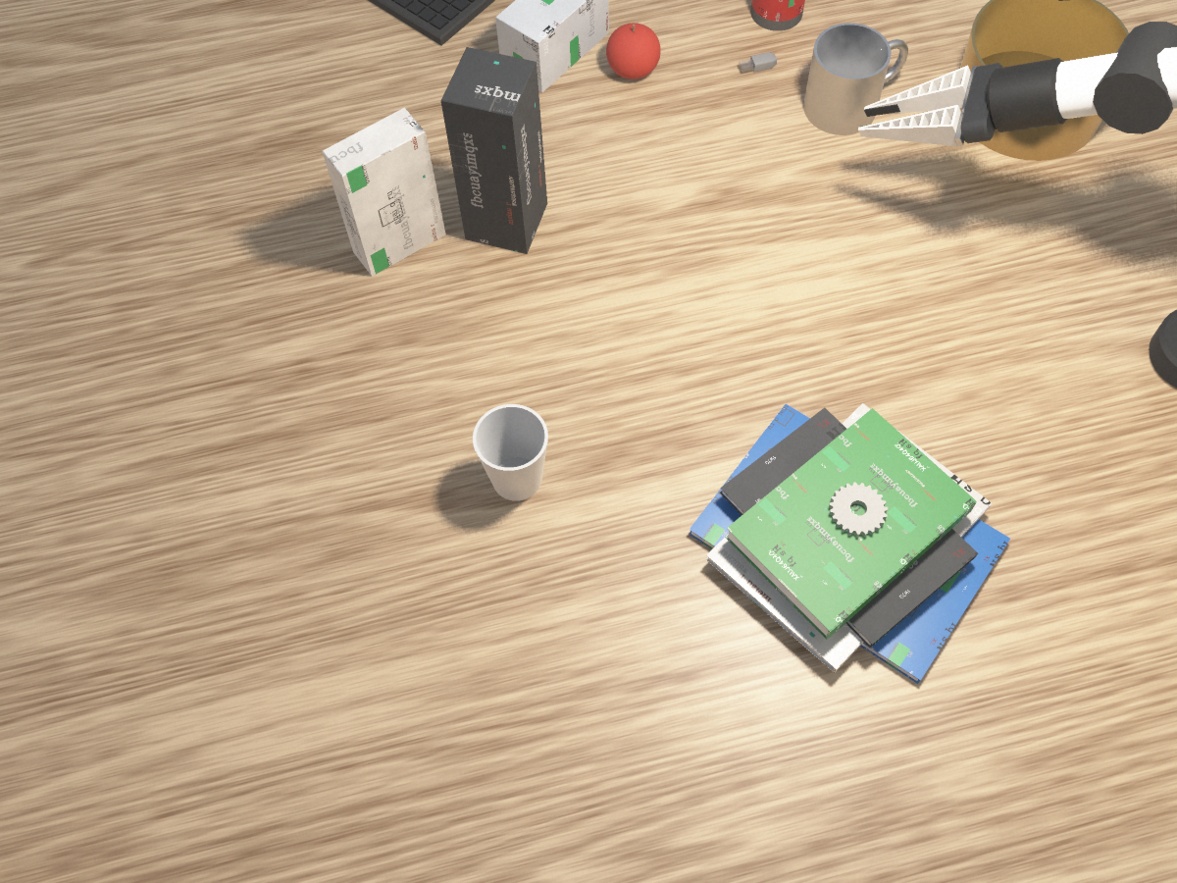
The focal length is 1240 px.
(1) Which of these two is further from the camera: the surface at (1065,50), the box seen at (496,148)?
Solution: The surface at (1065,50) is farther.
(2) What's the camera's distance to the mug seen at (843,94) in m? A rough figure will do.
Solution: Close to 1.3 meters.
(3) Judging from the image, how far is the cup seen at (510,447) from the box seen at (496,148) in m? A rough figure will do.
Solution: About 0.3 meters apart.
(4) Depth reading at the cup seen at (510,447) in m? A rough figure will do.
Solution: The camera is 1.2 meters from the cup seen at (510,447).
(5) How far back from the surface at (751,546) is the surface at (521,325) along the optical axis in m? A rough figure will do.
Solution: Looks like 0.2 meters.
(6) I'd like the distance from the camera to the surface at (1010,19). Measure in m. A rough figure will do.
Solution: Around 1.4 meters.
(7) Say how far the mug seen at (843,94) is from the surface at (1065,50). Measure in m. A rough figure will do.
Solution: The distance is about 0.3 meters.
(8) Along the viewing direction, how far away is the surface at (806,514) in m? A rough figure will do.
Solution: The depth is 1.1 meters.
